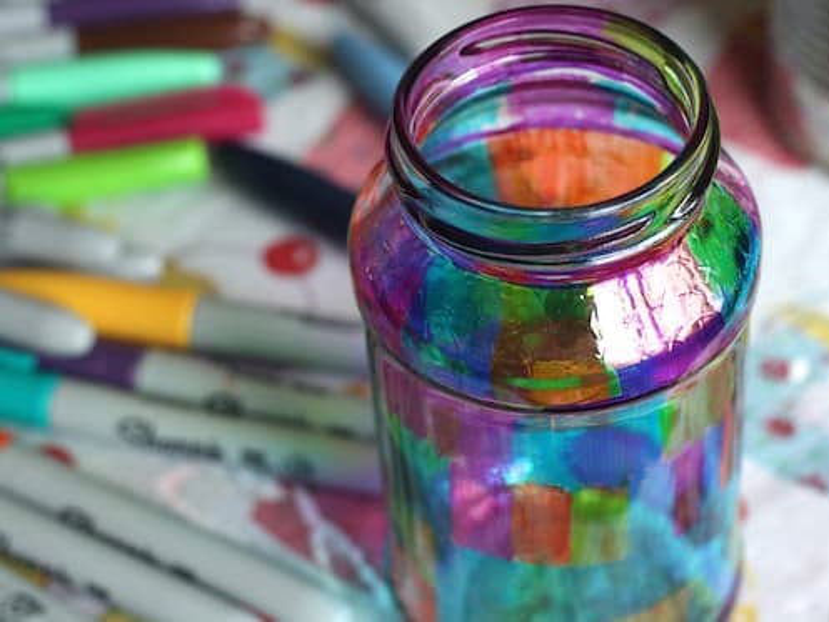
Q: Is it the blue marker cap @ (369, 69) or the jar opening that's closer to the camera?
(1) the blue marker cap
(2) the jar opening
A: 2
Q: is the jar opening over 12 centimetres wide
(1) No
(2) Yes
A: 1
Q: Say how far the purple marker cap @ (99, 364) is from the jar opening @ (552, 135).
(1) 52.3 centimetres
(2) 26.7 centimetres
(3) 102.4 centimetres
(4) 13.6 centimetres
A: 4
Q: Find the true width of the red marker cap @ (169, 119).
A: 1.1 centimetres
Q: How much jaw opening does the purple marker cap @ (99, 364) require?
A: 1.1 centimetres
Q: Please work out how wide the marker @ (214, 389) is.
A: 1.1 centimetres
